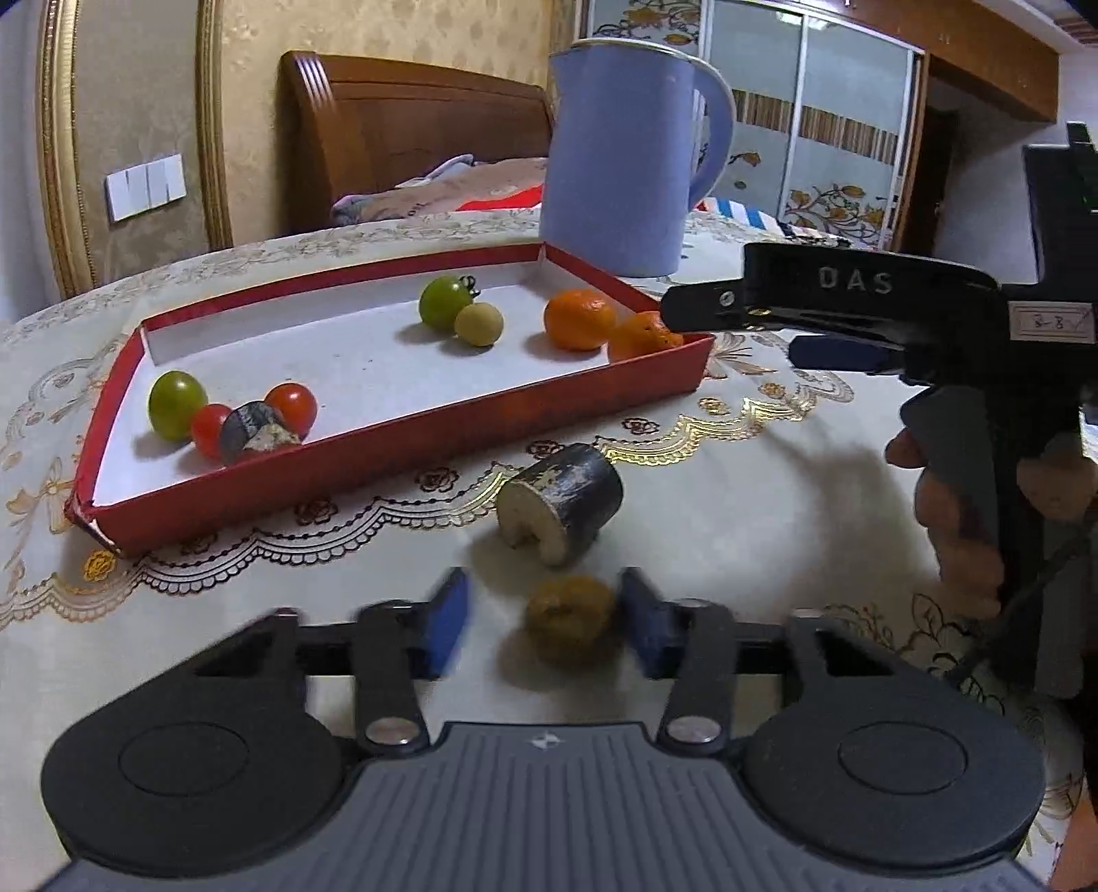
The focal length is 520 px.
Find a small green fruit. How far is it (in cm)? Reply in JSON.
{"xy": [478, 323], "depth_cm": 29.8}
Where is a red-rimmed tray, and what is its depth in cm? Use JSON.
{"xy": [405, 398], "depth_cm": 26.4}
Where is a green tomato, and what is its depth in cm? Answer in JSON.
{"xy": [177, 394], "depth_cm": 20.5}
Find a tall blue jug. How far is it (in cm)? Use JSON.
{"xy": [623, 184], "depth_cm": 42.0}
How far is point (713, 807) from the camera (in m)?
0.04
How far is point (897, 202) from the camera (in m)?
2.59
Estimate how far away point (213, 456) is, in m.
0.20
